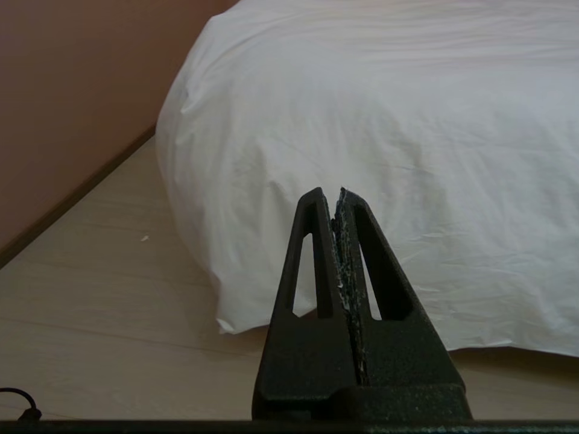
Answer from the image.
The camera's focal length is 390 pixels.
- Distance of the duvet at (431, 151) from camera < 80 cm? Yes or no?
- yes
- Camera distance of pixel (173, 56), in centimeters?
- It's 195.0 cm away.
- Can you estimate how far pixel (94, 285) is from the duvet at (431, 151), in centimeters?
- Looks like 91.1 cm.
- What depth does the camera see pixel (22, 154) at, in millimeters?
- 1139 mm, roughly.
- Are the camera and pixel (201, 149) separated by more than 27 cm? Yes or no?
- yes
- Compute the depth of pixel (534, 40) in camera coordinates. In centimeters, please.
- Roughly 82.7 cm from the viewpoint.
